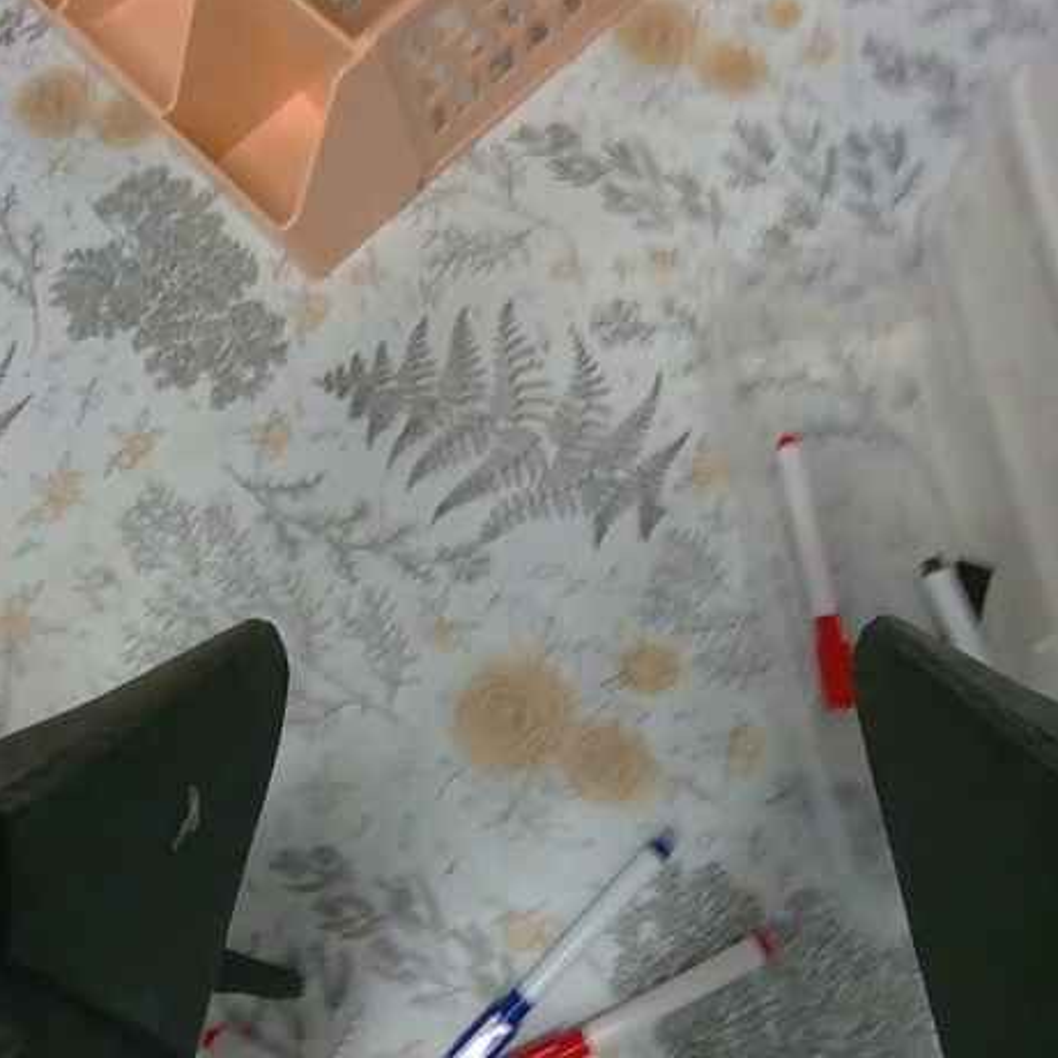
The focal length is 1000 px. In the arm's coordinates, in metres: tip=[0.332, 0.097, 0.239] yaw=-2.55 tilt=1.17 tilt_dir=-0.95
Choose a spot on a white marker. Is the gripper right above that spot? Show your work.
White marker: pixel (748, 953)
Going straight down, the gripper lands at: (626, 748)
Offset right in the picture ≈ 0.041 m
Offset up in the picture ≈ -0.070 m
Picture right, in the arm's axes = (cos(yaw), sin(yaw)) = (cos(-2.55), sin(-2.55)) = (-0.830, -0.558)
Picture up, in the arm's axes = (-sin(yaw), cos(yaw)) = (0.558, -0.830)
Move = offset right * picture right + offset up * picture up = 0.041 * (-0.830, -0.558) + (-0.070) * (0.558, -0.830) = (-0.073, 0.035) m
New position = tip + move = (0.332, 0.097) + (-0.073, 0.035) = (0.259, 0.132) m
Distance to move = sqrt((-0.073)^2 + 0.035^2) = 0.081 m
Lined up (within 0.02 m)? 0.081 >= 0.02, so no
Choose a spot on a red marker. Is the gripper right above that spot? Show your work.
Red marker: pixel (831, 642)
Going straight down, the gripper lands at: (626, 748)
Offset right in the picture ≈ 0.076 m
Offset up in the picture ≈ 0.036 m
Picture right, in the arm's axes = (cos(yaw), sin(yaw)) = (cos(-2.55), sin(-2.55)) = (-0.830, -0.558)
Picture up, in the arm's axes = (-sin(yaw), cos(yaw)) = (0.558, -0.830)
Move = offset right * picture right + offset up * picture up = 0.076 * (-0.830, -0.558) + 0.036 * (0.558, -0.830) = (-0.043, -0.072) m
New position = tip + move = (0.332, 0.097) + (-0.043, -0.072) = (0.289, 0.025) m
Distance to move = sqrt((-0.043)^2 + (-0.072)^2) = 0.084 m
Lined up (within 0.02 m)? 0.084 >= 0.02, so no
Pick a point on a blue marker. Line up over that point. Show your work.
Blue marker: pixel (587, 930)
Going straight down, the gripper lands at: (626, 748)
Offset right in the picture ≈ -0.015 m
Offset up in the picture ≈ -0.063 m
Picture right, in the arm's axes = (cos(yaw), sin(yaw)) = (cos(-2.55), sin(-2.55)) = (-0.830, -0.558)
Picture up, in the arm's axes = (-sin(yaw), cos(yaw)) = (0.558, -0.830)
Move = offset right * picture right + offset up * picture up = -0.015 * (-0.830, -0.558) + (-0.063) * (0.558, -0.830) = (-0.023, 0.061) m
New position = tip + move = (0.332, 0.097) + (-0.023, 0.061) = (0.309, 0.158) m
Distance to move = sqrt((-0.023)^2 + 0.061^2) = 0.065 m
Lined up before the move (within 0.02 m)? 0.065 >= 0.02, so no
